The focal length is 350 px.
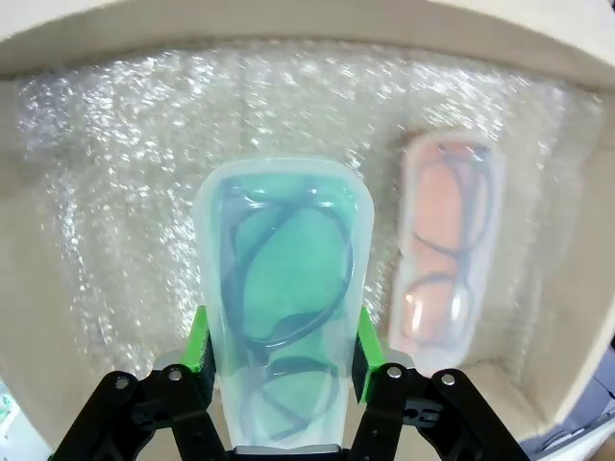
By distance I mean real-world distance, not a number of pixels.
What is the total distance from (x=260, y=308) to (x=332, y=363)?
0.036 meters

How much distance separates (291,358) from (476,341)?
0.191 m

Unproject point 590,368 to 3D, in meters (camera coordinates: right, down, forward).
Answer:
(0.206, 0.096, 0.178)

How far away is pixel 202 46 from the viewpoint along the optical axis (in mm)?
153

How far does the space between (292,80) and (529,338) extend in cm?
25.2

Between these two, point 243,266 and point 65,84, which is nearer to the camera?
point 243,266

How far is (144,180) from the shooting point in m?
0.182

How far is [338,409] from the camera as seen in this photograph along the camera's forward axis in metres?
0.136

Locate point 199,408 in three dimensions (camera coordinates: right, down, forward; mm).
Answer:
(-29, 46, 82)

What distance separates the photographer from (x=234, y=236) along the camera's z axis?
11.1 cm

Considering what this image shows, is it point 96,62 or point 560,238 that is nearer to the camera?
point 96,62

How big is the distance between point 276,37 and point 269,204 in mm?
101

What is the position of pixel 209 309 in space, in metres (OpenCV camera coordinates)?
(-0.035, 0.026, 0.118)

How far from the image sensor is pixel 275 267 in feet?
0.374

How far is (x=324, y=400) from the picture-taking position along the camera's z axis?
0.435 ft

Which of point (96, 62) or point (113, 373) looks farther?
point (96, 62)

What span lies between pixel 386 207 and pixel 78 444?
0.189m

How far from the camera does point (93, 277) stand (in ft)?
0.649

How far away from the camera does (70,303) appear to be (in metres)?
0.189

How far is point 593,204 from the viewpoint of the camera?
0.558ft

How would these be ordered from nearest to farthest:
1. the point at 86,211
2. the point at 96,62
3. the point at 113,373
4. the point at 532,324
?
the point at 113,373 → the point at 96,62 → the point at 86,211 → the point at 532,324

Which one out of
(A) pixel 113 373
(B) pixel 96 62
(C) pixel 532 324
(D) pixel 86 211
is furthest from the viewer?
(C) pixel 532 324

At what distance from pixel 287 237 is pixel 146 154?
116 mm
